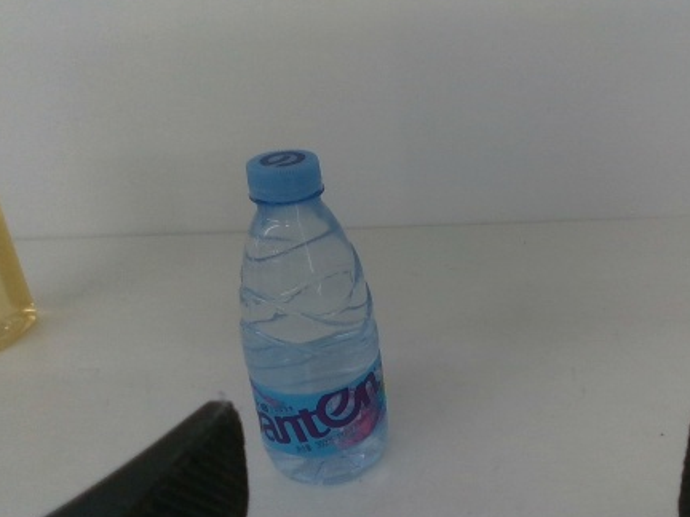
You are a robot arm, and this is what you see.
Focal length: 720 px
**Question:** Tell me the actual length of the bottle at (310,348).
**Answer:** 7 in

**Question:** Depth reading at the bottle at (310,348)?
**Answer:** 13 in

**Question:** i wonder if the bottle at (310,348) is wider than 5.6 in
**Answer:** nope

